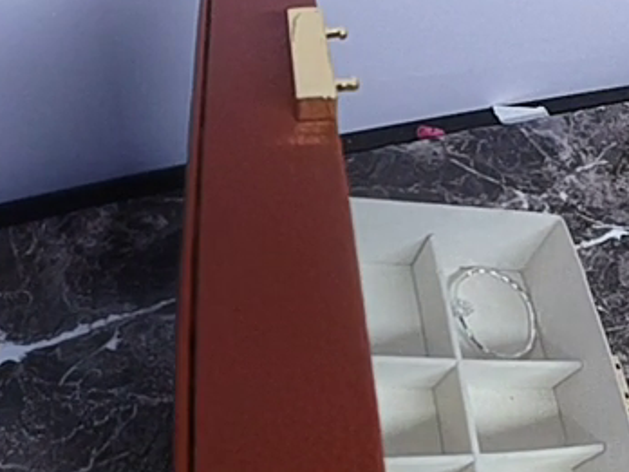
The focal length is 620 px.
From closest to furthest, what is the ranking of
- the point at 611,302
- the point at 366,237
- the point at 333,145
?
the point at 333,145 < the point at 366,237 < the point at 611,302

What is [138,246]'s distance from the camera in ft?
1.190

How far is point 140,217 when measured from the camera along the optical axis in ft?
1.233

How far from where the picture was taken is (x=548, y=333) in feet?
1.190

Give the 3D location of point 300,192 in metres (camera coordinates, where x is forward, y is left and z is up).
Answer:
(0.101, 0.002, 0.007)

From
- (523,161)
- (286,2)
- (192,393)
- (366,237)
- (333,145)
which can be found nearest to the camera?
(192,393)

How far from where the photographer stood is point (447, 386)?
32.2 cm

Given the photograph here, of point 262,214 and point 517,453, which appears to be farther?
point 517,453

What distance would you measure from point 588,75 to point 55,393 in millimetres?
574

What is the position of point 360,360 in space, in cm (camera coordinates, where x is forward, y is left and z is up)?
(8.6, -0.7, -1.7)

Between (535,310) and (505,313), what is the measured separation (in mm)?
21

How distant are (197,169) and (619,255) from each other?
431mm

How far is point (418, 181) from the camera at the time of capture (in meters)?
0.449

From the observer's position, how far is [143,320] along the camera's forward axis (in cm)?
33.4

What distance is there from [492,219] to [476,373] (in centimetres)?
9.3

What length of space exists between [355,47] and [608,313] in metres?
0.260

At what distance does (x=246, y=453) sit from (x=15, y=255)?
1.017ft

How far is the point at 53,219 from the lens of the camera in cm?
36.1

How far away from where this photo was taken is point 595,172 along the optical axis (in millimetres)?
506

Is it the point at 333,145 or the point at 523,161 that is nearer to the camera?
the point at 333,145

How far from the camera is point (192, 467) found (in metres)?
0.077

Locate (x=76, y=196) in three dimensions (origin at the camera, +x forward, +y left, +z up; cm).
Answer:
(38.4, 15.5, 2.5)
